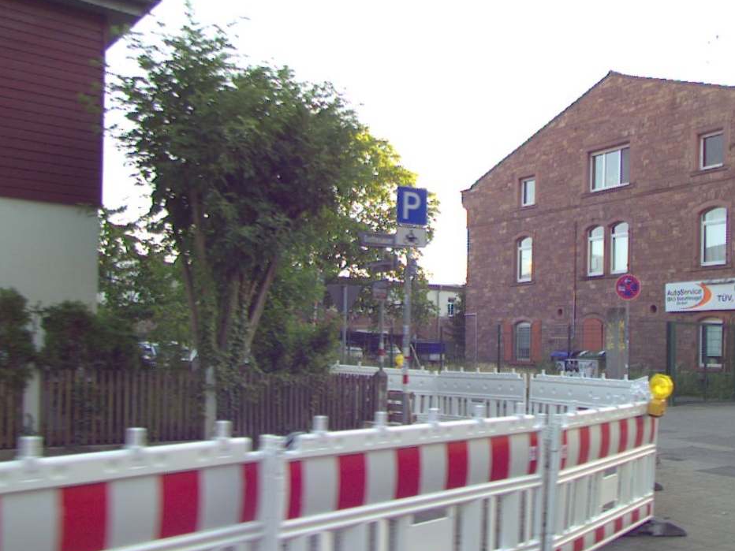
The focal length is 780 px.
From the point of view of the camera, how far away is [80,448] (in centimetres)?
906

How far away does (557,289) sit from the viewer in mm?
34008

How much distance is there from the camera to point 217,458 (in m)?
9.80

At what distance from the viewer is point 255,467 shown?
9.32 metres

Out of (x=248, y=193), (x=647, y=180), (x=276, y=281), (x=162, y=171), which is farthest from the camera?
(x=647, y=180)

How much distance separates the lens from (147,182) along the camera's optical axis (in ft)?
34.4

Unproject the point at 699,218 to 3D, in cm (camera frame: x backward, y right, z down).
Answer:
(-2838, 1193, -193)

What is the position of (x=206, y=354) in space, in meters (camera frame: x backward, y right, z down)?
(-10.18, -2.10, 0.99)

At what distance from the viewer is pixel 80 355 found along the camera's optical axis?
9261 millimetres

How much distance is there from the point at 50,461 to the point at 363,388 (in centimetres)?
453

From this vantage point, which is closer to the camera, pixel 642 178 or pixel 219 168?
pixel 219 168

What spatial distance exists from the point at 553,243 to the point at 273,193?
25.4m

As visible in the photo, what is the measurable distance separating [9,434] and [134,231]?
111 inches

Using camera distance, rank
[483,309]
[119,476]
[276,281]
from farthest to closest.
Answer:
[483,309] → [276,281] → [119,476]

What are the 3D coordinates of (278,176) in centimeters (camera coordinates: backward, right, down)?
(-1067, -119, -127)

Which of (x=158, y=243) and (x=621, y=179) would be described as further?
(x=621, y=179)

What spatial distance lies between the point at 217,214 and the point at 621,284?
11795 mm

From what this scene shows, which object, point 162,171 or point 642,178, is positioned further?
point 642,178

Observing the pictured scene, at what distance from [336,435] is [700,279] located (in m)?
20.9

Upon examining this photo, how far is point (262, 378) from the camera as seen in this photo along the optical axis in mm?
10528

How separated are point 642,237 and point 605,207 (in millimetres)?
2303

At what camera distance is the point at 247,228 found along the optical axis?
9.65 metres

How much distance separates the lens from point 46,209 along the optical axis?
10.7m
